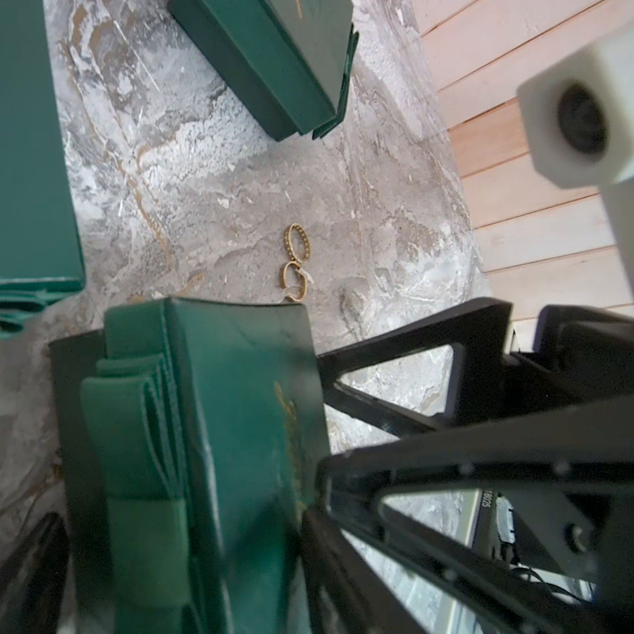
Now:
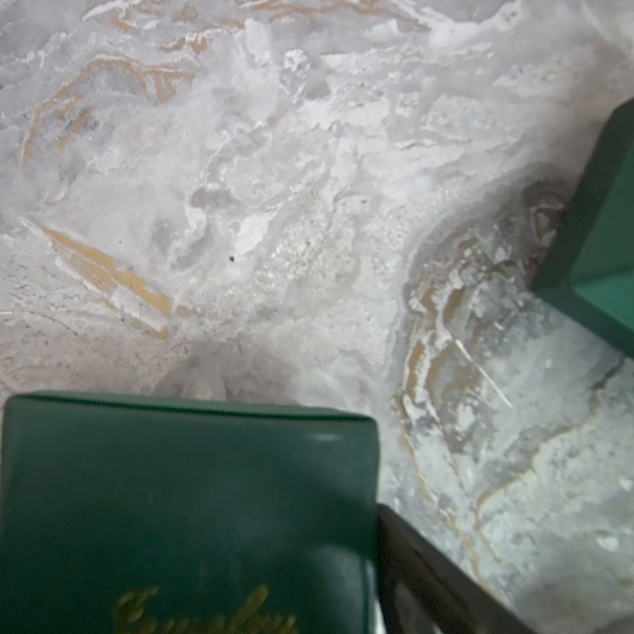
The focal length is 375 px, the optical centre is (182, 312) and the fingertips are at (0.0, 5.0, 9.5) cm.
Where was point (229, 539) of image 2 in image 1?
out of view
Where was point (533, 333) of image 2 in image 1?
[171, 43]
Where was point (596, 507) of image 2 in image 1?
[215, 177]
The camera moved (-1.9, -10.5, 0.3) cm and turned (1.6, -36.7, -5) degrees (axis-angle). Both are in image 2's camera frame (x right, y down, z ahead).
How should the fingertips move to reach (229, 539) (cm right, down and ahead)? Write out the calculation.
Same point in image 1: out of view, so can't triangulate
Depth ≈ 7.7 cm
Right of the camera ≈ 1.0 cm
Down from the camera ≈ 4.3 cm
From the fingertips = (right, down, depth) - fingertips = (1.0, 4.3, 7.7) - (0.0, 5.0, 9.5) = (1.0, -0.7, -1.8) cm
Is that point where the fingertips would close? maybe
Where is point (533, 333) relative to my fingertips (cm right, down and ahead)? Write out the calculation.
Same point in image 1: (171, 43)
Lens distortion: small
Without the rotation = (171, 43) rotated by (-1.6, 36.7, 5) degrees = (474, 8)
Shift in y = 8 - 333 = -325 px
Pixels from centre = 8 - 312 = -304 px
Depth = (focal length * move down - pixels from centre * move ahead) / shift = (375 * (-10.5) - (-304) * 0.3) / (-325) = (-3937.5 - (-91.2)) / (-325) = -3846.3 / (-325) = 11.8 cm
Right of the camera = (x - centre x) * depth / focal length = (533 - 182) * 11.8 / 375 = 11.0 cm
Down from the camera = (y - centre y) * depth / focal length = (333 - 312) * 11.8 / 375 = 0.7 cm
From the fingertips = (right, down, depth) - fingertips = (11.0, 0.7, 11.8) - (0.0, 5.0, 9.5) = (11.0, -4.3, 2.3) cm
Is that point where the fingertips would close? no
